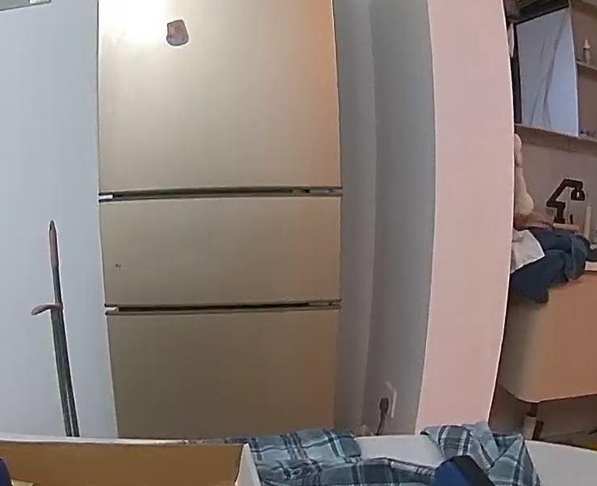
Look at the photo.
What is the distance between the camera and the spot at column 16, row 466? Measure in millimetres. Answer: 318mm.
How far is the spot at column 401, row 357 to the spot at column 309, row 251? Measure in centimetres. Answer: 52cm.
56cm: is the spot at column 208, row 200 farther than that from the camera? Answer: Yes.
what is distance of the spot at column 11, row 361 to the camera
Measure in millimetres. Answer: 1485mm.
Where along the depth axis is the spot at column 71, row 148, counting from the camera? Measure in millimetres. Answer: 1458mm.
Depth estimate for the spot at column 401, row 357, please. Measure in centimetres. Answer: 140cm.
